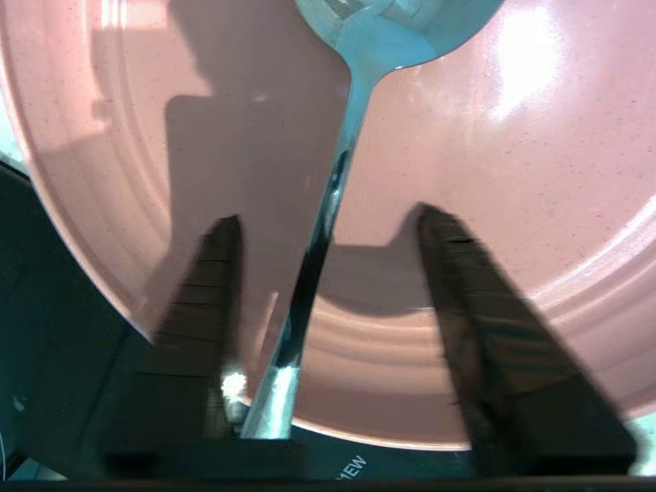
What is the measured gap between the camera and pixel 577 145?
0.391 feet

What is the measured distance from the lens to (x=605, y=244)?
12.9 cm

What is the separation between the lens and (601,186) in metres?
0.123

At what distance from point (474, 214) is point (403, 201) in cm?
2.0

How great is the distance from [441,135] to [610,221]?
0.051m

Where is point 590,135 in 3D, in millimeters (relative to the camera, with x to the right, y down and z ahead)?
(65, -28, 118)

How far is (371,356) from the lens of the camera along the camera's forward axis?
14.1 centimetres

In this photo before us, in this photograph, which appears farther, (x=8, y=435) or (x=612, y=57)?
(x=8, y=435)

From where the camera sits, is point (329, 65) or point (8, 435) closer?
point (329, 65)

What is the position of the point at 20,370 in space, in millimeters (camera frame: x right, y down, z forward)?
(-129, 52, 174)

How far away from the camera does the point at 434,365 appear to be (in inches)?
5.56

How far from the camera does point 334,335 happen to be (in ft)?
0.467

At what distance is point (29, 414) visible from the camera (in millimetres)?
185

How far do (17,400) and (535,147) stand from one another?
0.724 ft

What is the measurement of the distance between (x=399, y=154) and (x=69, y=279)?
0.120 meters

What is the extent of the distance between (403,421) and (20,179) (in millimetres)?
144

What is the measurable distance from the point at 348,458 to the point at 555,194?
0.362 feet

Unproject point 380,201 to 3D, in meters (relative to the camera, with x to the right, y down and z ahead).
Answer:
(0.015, -0.013, 0.130)

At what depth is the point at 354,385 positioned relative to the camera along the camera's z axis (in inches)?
5.50

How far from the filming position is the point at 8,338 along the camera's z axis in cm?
16.6
